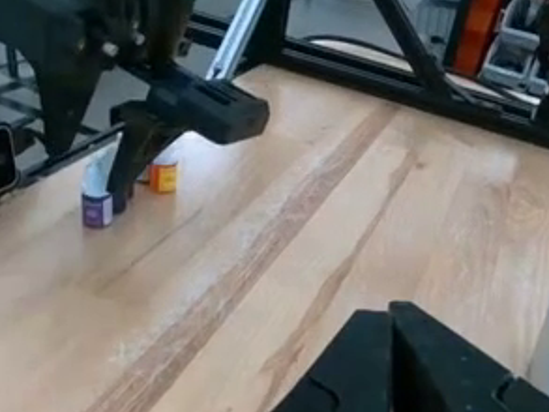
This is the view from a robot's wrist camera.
Q1. Need depth of the spot at pixel (6, 285) from the camera. [millimeters] Tell me briefly.
A1. The estimated depth of the spot at pixel (6, 285) from the camera is 353 millimetres.

Q2. Compared with the spot at pixel (225, 111), is the spot at pixel (338, 218) closer to the camera?
A2. no

Q3. Checking: how far is the spot at pixel (148, 212) from my camera right now? [millimeters] Tell me briefly.
A3. In this image, the depth of the spot at pixel (148, 212) is roughly 436 millimetres.

Q4. What is the depth value of the spot at pixel (25, 233)? [millimeters] Tell me briefly.
A4. The estimated depth of the spot at pixel (25, 233) from the camera is 399 millimetres.

